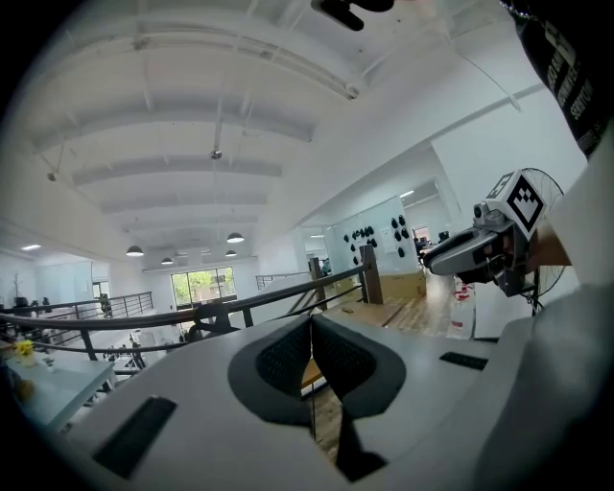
the point at (388, 198) camera distance (centimetres):
342
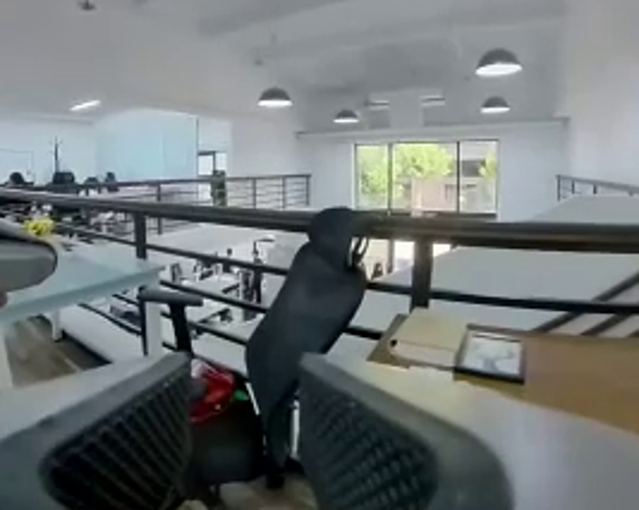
the point at (290, 331) camera distance (centimetres):
107
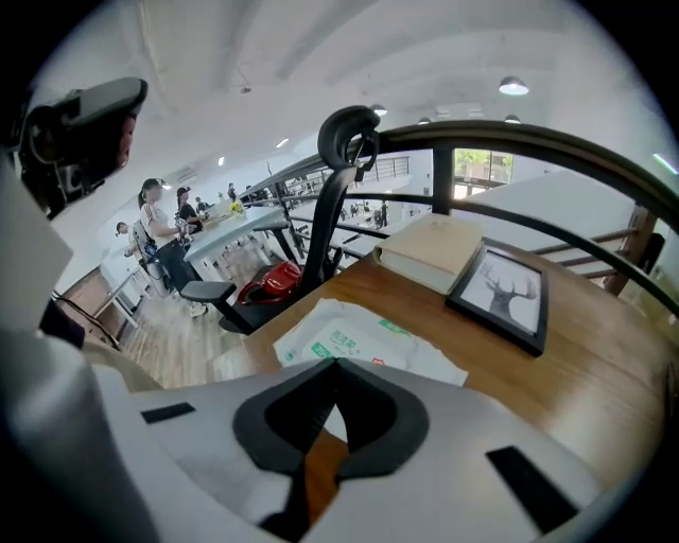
the point at (272, 184) camera distance (centimetres):
131
